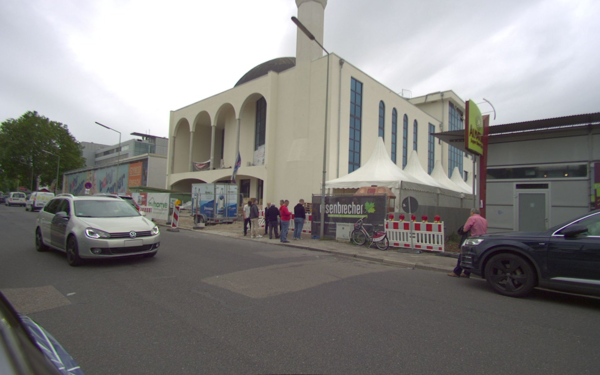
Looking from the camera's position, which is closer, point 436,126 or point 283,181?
point 283,181

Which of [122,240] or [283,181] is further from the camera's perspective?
[283,181]

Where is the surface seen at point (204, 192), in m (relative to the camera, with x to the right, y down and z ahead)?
(-5.66, 0.36, 19.48)

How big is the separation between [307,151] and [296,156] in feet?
2.98

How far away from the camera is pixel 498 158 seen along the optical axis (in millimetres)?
13859

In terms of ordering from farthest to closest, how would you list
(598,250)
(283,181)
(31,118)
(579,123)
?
1. (31,118)
2. (283,181)
3. (579,123)
4. (598,250)

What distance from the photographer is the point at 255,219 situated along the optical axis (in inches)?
571

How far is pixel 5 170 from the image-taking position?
72561 mm

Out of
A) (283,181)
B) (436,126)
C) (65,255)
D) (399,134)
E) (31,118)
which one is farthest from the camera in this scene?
(31,118)

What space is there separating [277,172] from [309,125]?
14.6ft

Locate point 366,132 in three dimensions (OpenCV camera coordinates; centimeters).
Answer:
(566, -412, 2475)

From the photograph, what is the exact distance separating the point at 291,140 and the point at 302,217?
11.2 metres

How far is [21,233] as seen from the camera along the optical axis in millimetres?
11941

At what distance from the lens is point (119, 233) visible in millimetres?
6862

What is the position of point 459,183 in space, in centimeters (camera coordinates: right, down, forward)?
(1540, -29, 2930)

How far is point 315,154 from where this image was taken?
2201cm

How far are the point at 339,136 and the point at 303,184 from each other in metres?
4.15

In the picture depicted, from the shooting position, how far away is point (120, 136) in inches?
1298

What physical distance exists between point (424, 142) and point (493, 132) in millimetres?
20513

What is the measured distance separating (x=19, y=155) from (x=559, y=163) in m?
95.5

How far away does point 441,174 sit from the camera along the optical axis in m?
25.9

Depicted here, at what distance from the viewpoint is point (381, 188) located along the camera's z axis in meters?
14.7

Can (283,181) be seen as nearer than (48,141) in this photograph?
Yes
